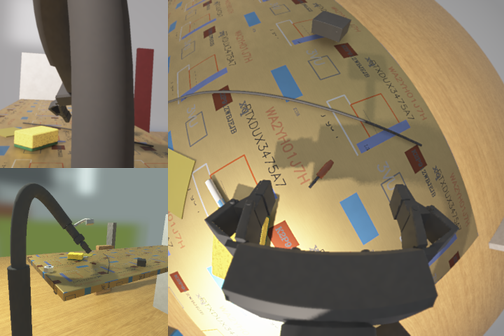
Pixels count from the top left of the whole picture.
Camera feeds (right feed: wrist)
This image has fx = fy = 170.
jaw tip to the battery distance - 15.3 centimetres
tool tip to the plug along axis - 5.9 centimetres
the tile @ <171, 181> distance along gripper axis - 2.0 centimetres
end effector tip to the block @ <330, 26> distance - 27.4 centimetres
